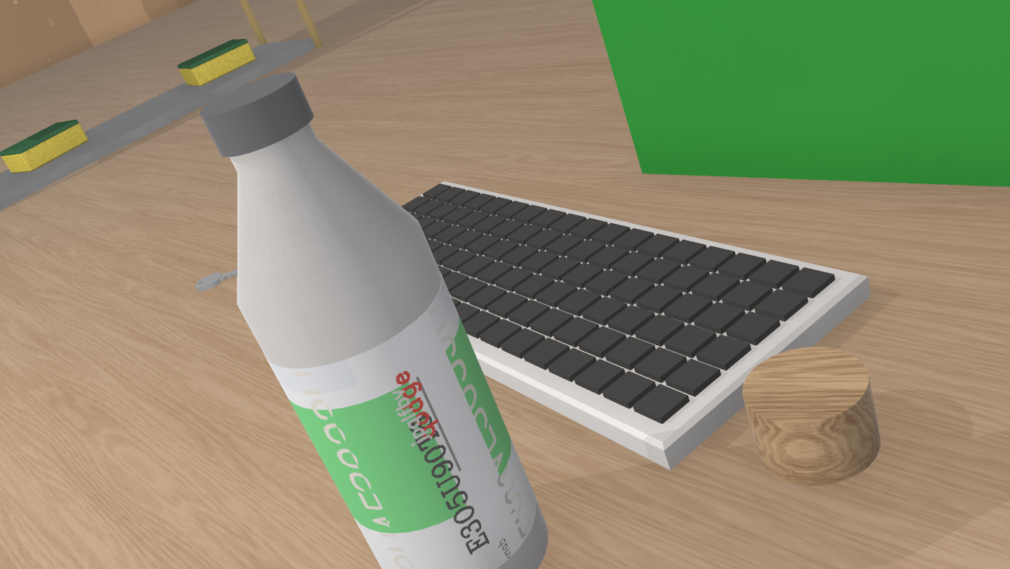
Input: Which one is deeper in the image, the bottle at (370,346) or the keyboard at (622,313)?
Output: The keyboard is deeper.
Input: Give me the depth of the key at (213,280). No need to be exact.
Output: About 70 cm.
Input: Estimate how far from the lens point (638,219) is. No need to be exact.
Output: It's roughly 56 cm from the lens.
